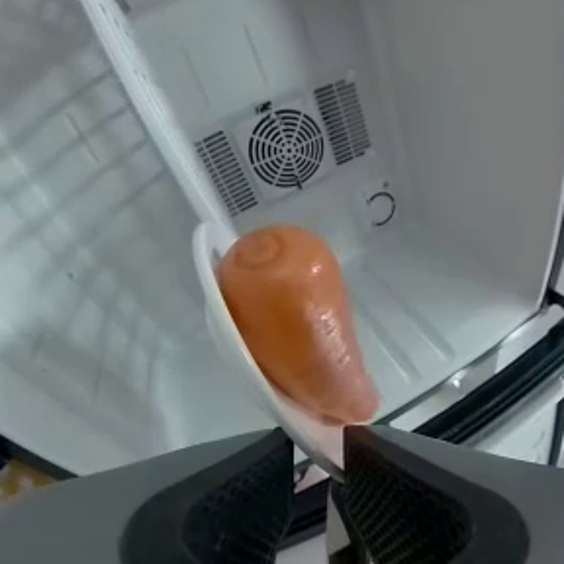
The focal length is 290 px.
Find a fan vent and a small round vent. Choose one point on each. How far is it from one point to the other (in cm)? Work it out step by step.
Fan vent: pixel (337, 98), depth: about 28.4 cm
Small round vent: pixel (286, 145), depth: about 28.6 cm
Offset across the image: about 7.7 cm
Depth offset = 28.6 - 28.4 = 0.2 cm
Straight-line distance = sqrt(offset across the image^2 + depth offset^2) = sqrt(7.7^2 + 0.2^2) = 7.7 cm
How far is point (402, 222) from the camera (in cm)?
39.7
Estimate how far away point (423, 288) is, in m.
0.325
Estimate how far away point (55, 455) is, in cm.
14.4
